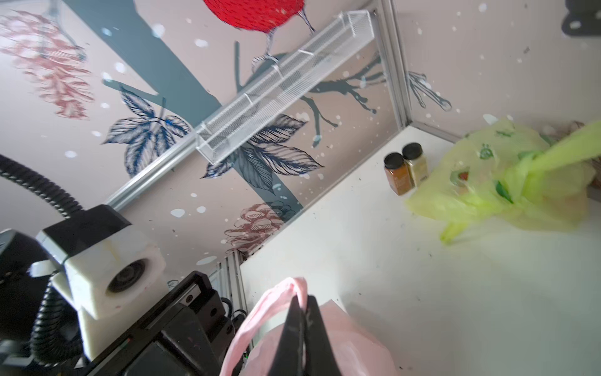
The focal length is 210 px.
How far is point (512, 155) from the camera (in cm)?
27.8
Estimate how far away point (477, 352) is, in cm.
32.8
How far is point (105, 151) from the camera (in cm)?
47.8
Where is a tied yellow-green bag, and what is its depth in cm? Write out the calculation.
Location: (501, 173)
Opposite edges: (499, 121), (509, 222)
Span in the image = √((509 − 499)² + (222 − 121)²) = 101 px
True span ≈ 14.0 cm
Distance = focal length × true span ÷ span in the image = 210 × 14.0 ÷ 101 = 29.1 cm
